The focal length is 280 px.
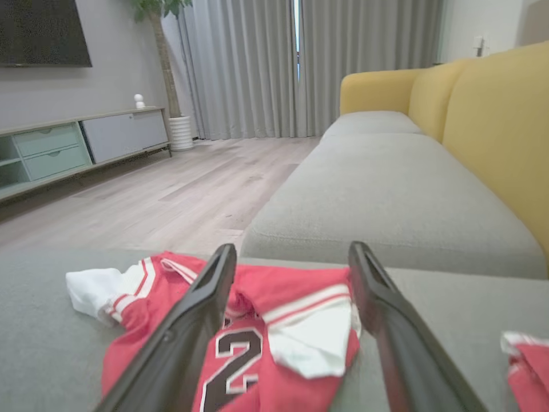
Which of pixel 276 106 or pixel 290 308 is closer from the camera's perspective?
pixel 290 308

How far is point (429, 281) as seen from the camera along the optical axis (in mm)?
321

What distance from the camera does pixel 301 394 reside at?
0.17 m

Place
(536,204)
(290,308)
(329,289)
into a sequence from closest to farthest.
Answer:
(290,308), (329,289), (536,204)

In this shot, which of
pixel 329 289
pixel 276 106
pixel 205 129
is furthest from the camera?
pixel 205 129

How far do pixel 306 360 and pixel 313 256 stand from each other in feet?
1.14

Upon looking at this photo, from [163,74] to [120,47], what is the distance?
45.9 centimetres

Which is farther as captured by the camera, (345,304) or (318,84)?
(318,84)

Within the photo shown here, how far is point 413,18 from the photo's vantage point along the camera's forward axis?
2871mm

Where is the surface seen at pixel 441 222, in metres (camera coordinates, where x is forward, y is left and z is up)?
(0.498, -0.306, -0.031)

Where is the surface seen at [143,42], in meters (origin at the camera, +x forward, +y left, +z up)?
(3.077, 1.353, 1.689)

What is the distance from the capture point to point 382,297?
0.08 m

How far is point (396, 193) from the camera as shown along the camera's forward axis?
1.995ft

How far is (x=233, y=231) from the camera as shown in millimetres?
1323

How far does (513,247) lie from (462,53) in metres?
2.27

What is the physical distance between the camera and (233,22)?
340.0 centimetres

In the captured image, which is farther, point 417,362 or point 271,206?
point 271,206

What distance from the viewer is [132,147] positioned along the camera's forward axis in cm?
252.9

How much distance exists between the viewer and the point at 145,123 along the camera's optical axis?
2.67 meters

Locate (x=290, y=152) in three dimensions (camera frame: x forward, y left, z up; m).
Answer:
(2.817, -0.162, 0.520)

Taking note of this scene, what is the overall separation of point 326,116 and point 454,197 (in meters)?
3.07

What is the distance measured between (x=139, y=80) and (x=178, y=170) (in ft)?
4.12

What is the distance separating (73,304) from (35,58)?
2.50m
